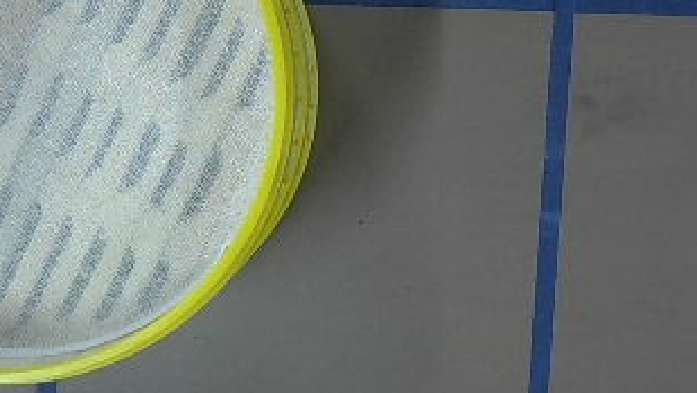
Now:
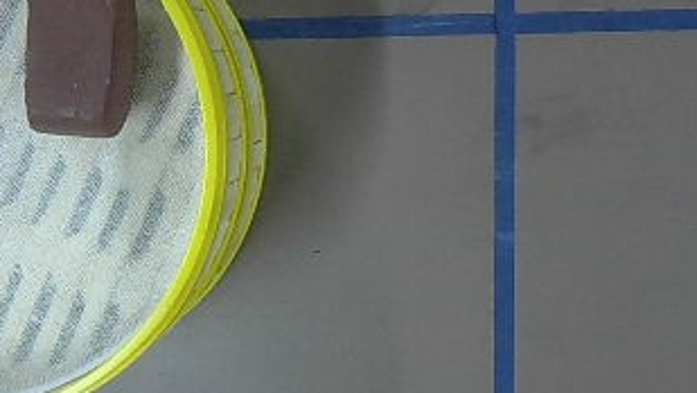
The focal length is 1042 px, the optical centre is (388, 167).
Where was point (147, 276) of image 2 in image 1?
[200, 236]
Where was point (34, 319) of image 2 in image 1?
[82, 274]
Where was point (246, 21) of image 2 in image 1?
out of view
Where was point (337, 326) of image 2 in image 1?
[376, 298]
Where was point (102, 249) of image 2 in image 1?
[156, 206]
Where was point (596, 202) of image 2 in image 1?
[644, 186]
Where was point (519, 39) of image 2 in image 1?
[578, 18]
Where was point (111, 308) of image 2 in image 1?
[161, 267]
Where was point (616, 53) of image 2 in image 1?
[674, 37]
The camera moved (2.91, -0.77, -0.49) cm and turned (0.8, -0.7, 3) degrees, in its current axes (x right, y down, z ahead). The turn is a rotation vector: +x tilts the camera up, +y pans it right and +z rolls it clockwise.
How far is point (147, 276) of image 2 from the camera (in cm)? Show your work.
Same point in image 1: (200, 236)
Lens distortion: small
Corrected for the turn = (200, 236) rotated by (-0.8, 0.7, -3) degrees = (217, 260)
Shift in x = 217 - 147 = 70 px
Pixels from centre = 217 - 388 = -171 px
Depth = (focal length * move right - pixels from centre * move ahead) / shift = (1042 * 2.91 - (-171) * (-0.49)) / 70 = (3032.22 - 83.79) / 70 = 2948.43 / 70 = 42.1 cm
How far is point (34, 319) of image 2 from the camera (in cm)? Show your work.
Same point in image 1: (82, 274)
Lens distortion: small
Corrected for the turn = (82, 274) rotated by (-0.8, 0.7, -3) degrees = (102, 304)
Shift in x = 102 - 34 = 68 px
Pixels from centre = 102 - 388 = -286 px
Depth = (focal length * move right - pixels from centre * move ahead) / shift = (1042 * 2.91 - (-286) * (-0.49)) / 68 = (3032.22 - 140.14) / 68 = 2892.08 / 68 = 42.5 cm
